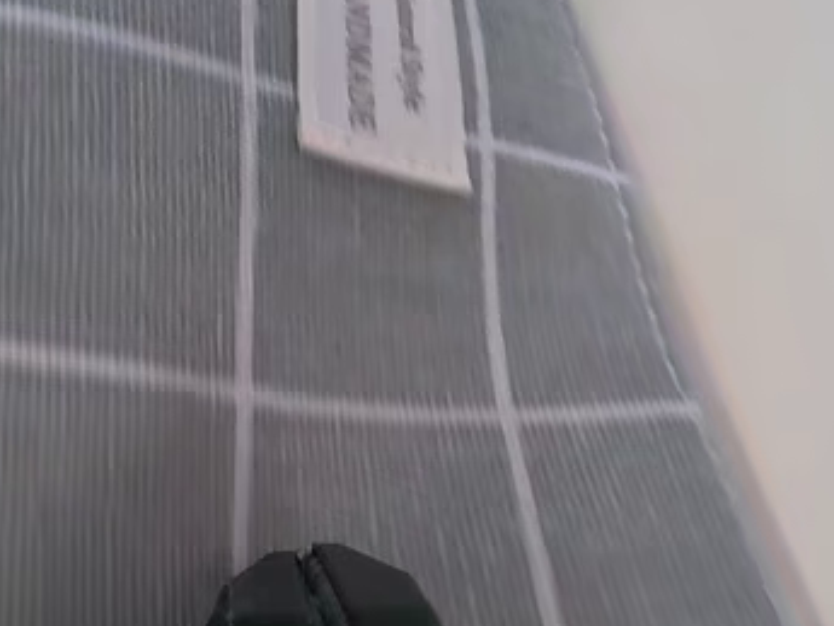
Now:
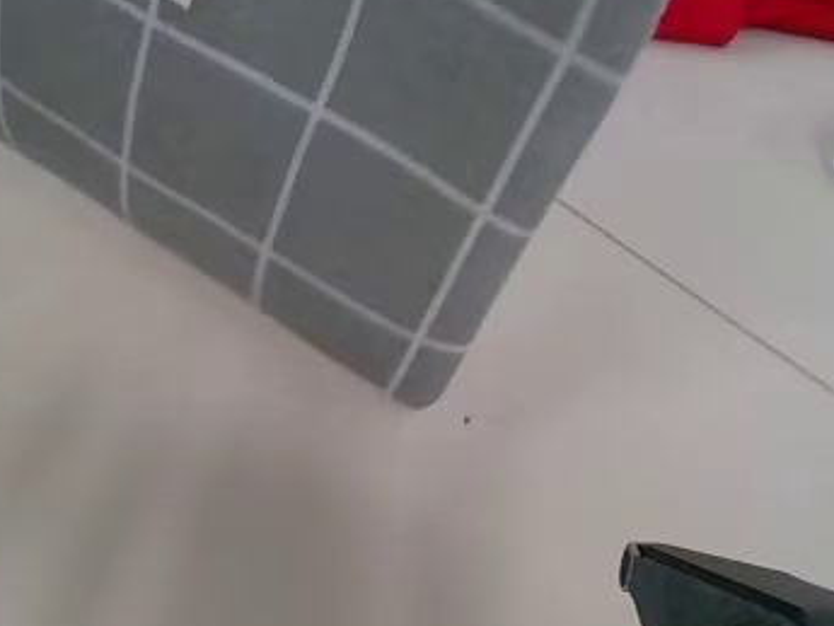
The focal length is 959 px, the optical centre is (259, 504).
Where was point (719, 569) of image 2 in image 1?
on the gripper
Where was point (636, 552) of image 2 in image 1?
on the gripper
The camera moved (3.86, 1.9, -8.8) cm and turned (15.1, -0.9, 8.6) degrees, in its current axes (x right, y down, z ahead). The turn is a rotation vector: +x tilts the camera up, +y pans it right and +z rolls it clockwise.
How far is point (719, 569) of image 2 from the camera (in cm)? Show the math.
Same point in image 1: it moves with the camera, so can't triangulate
Estimated depth ≈ 8.8 cm
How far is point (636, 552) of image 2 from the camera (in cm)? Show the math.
Same point in image 1: it moves with the camera, so can't triangulate
Estimated depth ≈ 10.4 cm
